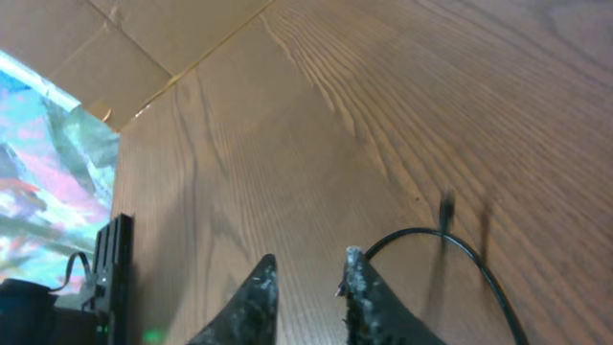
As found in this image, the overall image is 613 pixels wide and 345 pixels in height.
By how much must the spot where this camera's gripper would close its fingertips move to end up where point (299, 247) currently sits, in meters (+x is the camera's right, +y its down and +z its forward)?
(-0.004, 0.048, 0.240)

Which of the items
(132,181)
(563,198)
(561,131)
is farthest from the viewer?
(132,181)

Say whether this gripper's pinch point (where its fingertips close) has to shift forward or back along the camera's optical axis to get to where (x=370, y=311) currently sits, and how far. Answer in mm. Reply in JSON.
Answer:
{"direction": "back", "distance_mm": 31}

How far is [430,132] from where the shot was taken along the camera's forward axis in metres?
0.33

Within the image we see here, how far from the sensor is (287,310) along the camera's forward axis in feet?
1.00

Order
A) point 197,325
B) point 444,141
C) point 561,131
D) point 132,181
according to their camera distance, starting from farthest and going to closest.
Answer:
point 132,181
point 197,325
point 444,141
point 561,131

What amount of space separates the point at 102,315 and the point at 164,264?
0.304 ft

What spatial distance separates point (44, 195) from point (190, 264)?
0.74 m

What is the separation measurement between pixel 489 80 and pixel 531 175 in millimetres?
119

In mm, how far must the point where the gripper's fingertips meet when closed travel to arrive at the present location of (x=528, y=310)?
205

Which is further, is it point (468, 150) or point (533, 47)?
point (533, 47)

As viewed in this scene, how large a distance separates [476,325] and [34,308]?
1.378ft

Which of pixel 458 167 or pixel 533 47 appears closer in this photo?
pixel 458 167

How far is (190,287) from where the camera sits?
385 millimetres

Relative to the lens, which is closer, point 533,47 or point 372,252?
point 372,252

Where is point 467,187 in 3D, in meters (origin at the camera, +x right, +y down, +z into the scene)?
(0.148, 0.015, 0.278)

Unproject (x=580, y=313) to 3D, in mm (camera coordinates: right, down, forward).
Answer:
(180, 93, 200)

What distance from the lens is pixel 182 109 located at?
0.67 m

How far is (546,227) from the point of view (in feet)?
0.76

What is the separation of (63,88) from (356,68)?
2.225 feet

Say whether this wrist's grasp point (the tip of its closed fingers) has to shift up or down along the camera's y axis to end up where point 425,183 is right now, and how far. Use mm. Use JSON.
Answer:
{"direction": "up", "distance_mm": 23}

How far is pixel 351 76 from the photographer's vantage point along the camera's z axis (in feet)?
1.45

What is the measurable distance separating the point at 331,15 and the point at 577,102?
0.41 meters

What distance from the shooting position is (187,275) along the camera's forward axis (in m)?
0.40

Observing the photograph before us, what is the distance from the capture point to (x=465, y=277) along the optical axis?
243mm

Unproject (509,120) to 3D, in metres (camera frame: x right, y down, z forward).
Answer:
(0.193, -0.048, 0.290)

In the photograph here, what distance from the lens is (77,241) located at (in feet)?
3.30
